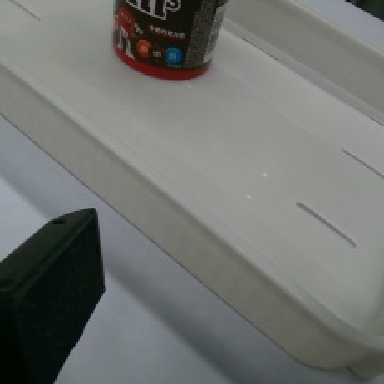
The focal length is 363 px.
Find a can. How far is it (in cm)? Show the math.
Position in the image: (166, 38)
Opposite edges: (113, 40), (217, 40)
Size in the image = 217 − 113 = 104 px
Actual size ≈ 6.2 cm
Depth = focal length × actual size / size in the image = 363 × 6.2 / 104 = 21.6 cm
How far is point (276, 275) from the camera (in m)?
0.115
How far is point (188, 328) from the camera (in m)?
0.137
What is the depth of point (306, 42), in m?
0.267
